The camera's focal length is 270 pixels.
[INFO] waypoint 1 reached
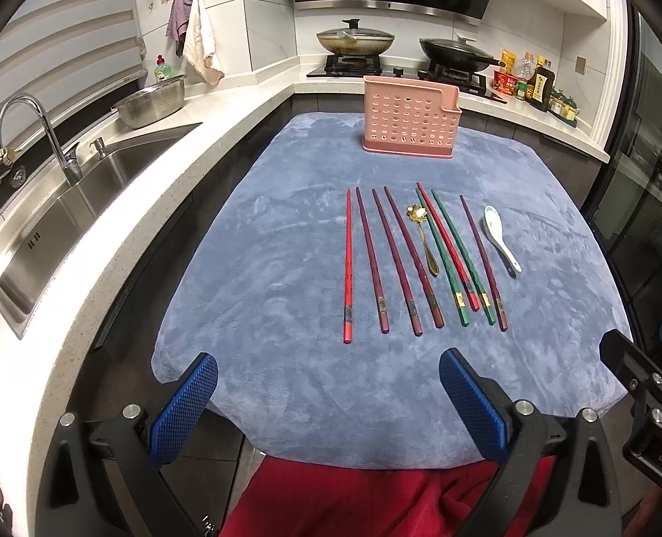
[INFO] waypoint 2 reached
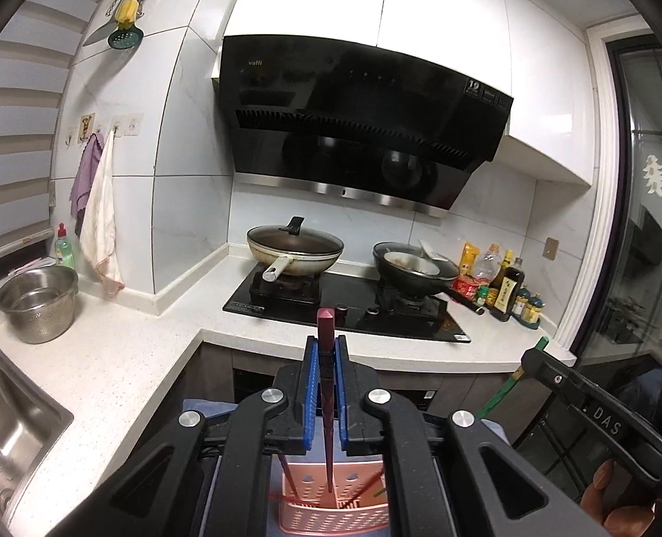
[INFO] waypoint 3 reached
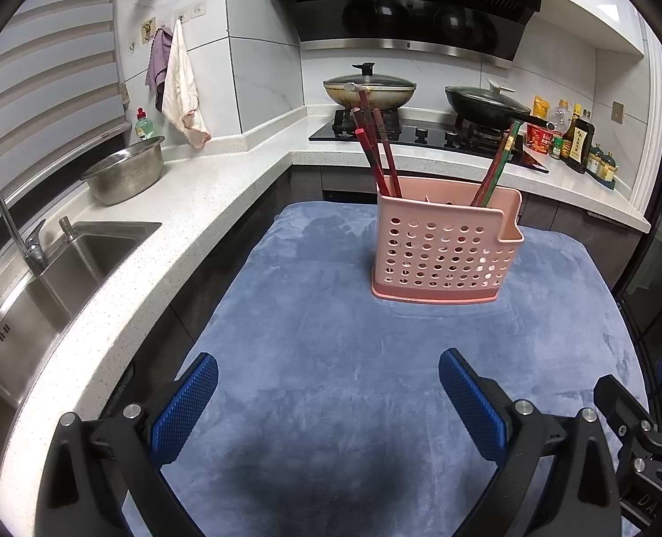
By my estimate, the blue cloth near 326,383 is 26.6 cm from the camera.
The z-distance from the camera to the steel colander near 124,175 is 49.9 cm.
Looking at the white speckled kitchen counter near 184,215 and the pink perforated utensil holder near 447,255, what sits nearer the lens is the pink perforated utensil holder.
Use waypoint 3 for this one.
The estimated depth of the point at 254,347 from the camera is 30.3 cm.
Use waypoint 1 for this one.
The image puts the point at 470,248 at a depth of 33.0 cm.
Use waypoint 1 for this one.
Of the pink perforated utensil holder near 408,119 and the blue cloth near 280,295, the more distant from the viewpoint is the pink perforated utensil holder.
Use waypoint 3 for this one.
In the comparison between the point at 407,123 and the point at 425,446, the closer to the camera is the point at 425,446.
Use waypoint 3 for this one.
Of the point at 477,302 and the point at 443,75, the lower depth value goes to the point at 477,302.
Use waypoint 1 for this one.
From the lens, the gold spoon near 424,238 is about 34.1 cm away.
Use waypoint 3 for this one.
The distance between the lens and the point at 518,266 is 37.8 cm.
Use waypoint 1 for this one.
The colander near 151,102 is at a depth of 55.7 cm.
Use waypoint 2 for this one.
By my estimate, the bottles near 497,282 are 101.1 cm from the camera.
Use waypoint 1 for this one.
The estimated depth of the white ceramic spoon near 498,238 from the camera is 32.7 cm.
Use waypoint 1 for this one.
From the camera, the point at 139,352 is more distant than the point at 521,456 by 26.1 cm.
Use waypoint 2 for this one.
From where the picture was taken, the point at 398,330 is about 76.5 cm away.
